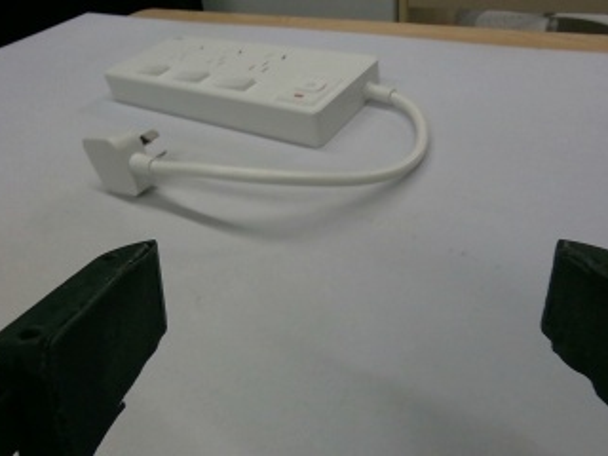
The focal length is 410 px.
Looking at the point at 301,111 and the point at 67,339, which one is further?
the point at 301,111

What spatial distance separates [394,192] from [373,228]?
0.030 m

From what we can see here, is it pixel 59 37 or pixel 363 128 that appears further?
pixel 59 37

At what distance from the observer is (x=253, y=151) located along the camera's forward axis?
268 mm

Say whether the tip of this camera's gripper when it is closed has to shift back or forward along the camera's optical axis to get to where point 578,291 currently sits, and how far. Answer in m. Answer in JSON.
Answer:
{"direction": "back", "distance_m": 0.032}

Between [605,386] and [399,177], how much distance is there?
0.161 metres

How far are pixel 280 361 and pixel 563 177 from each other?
0.554 ft

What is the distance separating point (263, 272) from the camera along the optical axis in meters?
0.189

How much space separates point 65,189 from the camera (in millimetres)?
266

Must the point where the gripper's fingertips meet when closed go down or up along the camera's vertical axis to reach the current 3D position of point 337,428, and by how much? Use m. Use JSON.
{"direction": "down", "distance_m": 0.059}

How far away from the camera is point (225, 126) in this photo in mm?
296

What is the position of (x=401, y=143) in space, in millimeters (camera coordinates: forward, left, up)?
(250, -60, 52)

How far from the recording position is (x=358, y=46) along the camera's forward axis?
37.4 cm

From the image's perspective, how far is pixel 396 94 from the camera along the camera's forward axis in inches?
10.81

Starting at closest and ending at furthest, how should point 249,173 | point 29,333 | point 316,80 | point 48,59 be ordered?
point 29,333
point 249,173
point 316,80
point 48,59

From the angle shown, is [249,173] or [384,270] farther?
[249,173]

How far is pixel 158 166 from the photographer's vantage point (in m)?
0.230

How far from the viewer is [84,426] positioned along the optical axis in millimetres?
66

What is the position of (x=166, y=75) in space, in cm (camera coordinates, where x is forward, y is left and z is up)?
(31.8, 10.5, 11.7)

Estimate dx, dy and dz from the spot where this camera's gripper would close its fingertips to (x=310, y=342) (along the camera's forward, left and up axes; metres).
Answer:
(0.047, 0.010, -0.038)

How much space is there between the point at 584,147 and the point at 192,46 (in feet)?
1.012

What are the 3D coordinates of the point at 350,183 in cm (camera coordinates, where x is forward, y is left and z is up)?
(21.5, -2.4, 2.3)

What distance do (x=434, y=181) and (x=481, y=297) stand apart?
77 millimetres

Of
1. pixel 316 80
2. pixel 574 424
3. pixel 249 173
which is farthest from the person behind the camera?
pixel 316 80

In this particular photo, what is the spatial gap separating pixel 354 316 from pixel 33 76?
1.503 ft

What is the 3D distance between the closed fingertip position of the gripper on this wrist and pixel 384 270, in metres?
0.072

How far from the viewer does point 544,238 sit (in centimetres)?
17.9
